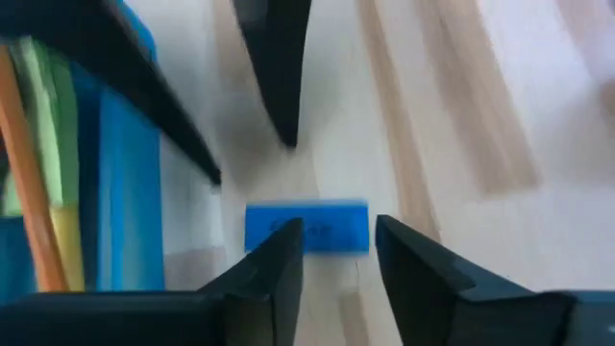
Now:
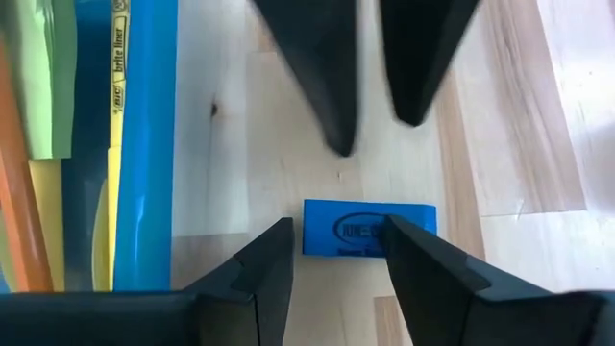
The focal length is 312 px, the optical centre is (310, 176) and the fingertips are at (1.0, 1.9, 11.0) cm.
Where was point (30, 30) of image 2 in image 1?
[42, 112]
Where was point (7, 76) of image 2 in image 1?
[31, 148]
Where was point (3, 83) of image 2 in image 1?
[28, 151]
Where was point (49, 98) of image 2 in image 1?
[60, 162]
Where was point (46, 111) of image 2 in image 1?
[57, 174]
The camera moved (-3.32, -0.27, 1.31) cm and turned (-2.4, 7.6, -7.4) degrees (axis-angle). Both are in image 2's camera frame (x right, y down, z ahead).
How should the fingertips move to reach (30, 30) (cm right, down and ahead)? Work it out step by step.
In image 1: (42, 112)
Lens distortion: small
Without the rotation = (42, 112) rotated by (2.4, -7.6, 7.4) degrees = (-30, 46)
Disparity in x = -30 - 30 = -60 px
Pixels from centre = -30 - 310 = -340 px
Depth = (focal length * move right - pixels from centre * move ahead) / disparity = (312 * (-3.32) - (-340) * 1.31) / (-60) = (-1035.84 - (-445.4)) / (-60) = -590.44 / (-60) = 9.8 cm
Right of the camera = (x - centre x) * depth / focal length = (30 - 310) * 9.8 / 312 = -8.8 cm
Down from the camera = (y - centre y) * depth / focal length = (30 - 176) * 9.8 / 312 = -4.6 cm
From the fingertips = (right, down, depth) - fingertips = (-8.8, -4.6, 9.8) - (1.0, 1.9, 11.0) = (-9.8, -6.5, -1.2) cm
Would the fingertips close on that exact spot? no
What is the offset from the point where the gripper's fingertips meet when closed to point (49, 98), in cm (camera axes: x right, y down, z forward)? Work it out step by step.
In image 1: (60, 162)
Lens distortion: small
Without the rotation = (60, 162) rotated by (2.4, -7.6, 7.4) degrees = (-13, 107)
Disparity in x = -13 - 49 = -62 px
Pixels from centre = -13 - 310 = -323 px
Depth = (focal length * move right - pixels from centre * move ahead) / disparity = (312 * (-3.32) - (-323) * 1.31) / (-62) = (-1035.84 - (-423.13)) / (-62) = -612.71 / (-62) = 9.9 cm
Right of the camera = (x - centre x) * depth / focal length = (49 - 310) * 9.9 / 312 = -8.3 cm
Down from the camera = (y - centre y) * depth / focal length = (98 - 176) * 9.9 / 312 = -2.5 cm
From the fingertips = (right, down, depth) - fingertips = (-8.3, -2.5, 9.9) - (1.0, 1.9, 11.0) = (-9.3, -4.4, -1.1) cm
Would the fingertips close on that exact spot? no
